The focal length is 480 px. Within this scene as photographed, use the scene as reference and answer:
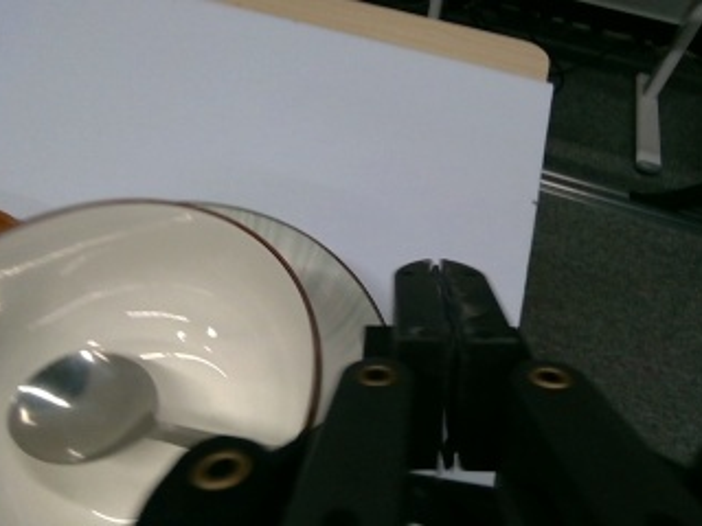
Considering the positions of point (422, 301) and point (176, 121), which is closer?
point (422, 301)

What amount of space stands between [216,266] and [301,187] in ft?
0.389

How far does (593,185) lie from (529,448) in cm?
139.2

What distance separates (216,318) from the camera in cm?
16.1

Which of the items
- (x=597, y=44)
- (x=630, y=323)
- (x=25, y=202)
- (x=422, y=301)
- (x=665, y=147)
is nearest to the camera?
(x=422, y=301)

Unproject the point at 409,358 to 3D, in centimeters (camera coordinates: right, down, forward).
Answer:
(1.0, 1.6, 7.9)

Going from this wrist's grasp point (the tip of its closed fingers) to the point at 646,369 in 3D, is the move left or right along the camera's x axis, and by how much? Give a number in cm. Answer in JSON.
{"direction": "right", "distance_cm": 59.7}

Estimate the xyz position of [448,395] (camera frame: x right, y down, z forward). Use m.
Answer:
(0.017, 0.023, 0.080)

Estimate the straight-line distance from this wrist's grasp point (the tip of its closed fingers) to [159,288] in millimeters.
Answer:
95

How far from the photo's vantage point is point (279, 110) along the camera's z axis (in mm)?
305

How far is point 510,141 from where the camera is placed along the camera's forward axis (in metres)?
0.297

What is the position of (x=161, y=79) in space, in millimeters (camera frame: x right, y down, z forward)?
(-123, -119, 319)

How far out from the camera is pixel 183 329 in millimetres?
163

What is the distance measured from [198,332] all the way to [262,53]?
24.8 centimetres

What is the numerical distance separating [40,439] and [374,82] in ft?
0.907

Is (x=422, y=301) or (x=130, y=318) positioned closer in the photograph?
(x=422, y=301)

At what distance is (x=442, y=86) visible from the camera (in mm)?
328

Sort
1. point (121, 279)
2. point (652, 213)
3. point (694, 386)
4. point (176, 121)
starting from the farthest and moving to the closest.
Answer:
point (652, 213) > point (694, 386) > point (176, 121) > point (121, 279)

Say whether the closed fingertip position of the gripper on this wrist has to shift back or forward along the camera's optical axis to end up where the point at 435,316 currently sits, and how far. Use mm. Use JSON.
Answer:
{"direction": "back", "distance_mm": 26}

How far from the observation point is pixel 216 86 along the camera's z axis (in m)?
0.317

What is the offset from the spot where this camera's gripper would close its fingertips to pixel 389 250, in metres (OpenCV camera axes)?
(0.002, -0.013, 0.132)

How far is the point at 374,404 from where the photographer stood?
0.211 ft

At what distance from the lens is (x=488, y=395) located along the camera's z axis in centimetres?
7.6

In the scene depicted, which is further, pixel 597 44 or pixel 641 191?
pixel 597 44

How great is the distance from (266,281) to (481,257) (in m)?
0.132

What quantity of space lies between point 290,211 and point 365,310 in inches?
3.51

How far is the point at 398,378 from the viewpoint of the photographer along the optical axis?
7.0cm
